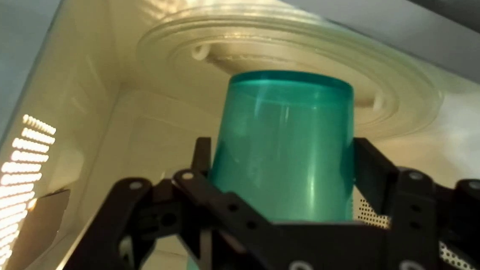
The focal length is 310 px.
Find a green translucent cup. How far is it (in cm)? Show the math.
Pixel: (287, 147)
Opposite edges: (217, 144), (352, 147)
Size in pixels = √((352 − 217)² + (147 − 144)²) = 135 px
Real size ≈ 6.7 cm
Depth = focal length × real size / size in pixels = 310 × 6.7 / 135 = 15.4 cm
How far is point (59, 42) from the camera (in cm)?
13.4
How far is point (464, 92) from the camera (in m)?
0.192
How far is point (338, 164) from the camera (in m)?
0.146
